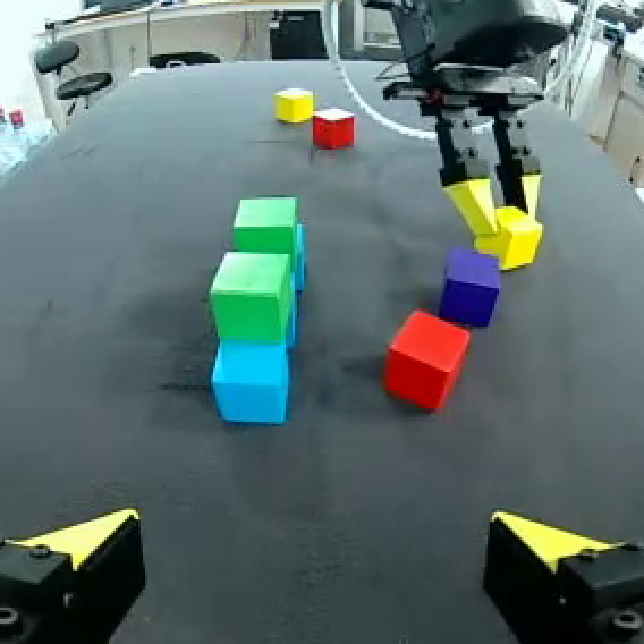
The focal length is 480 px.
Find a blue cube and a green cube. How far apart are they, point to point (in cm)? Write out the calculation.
Blue cube: pixel (252, 370), depth ~ 20.5 cm
Green cube: pixel (252, 291), depth ~ 19.7 cm
Difference in the image plane ~ 3.3 cm
Depth difference = 20.5 - 19.7 = 0.8 cm
Straight-line distance = sqrt(difference in the image plane**2 + depth difference**2) = sqrt(3.3**2 + 0.8**2) = 3.4 cm
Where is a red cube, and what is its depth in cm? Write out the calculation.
Location: (429, 348)
Edge pixels: (406, 400), (442, 320)
Size in pixels = sqrt((442 - 406)**2 + (400 - 320)**2) = 88 px
Real size ~ 4.2 cm
Depth = focal length * real size / size in pixels = 480 * 4.2 / 88 = 22.9 cm
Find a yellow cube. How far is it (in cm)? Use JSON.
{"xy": [293, 103], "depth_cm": 46.6}
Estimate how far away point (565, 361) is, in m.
0.246
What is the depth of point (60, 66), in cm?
200.8
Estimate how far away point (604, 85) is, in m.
1.727
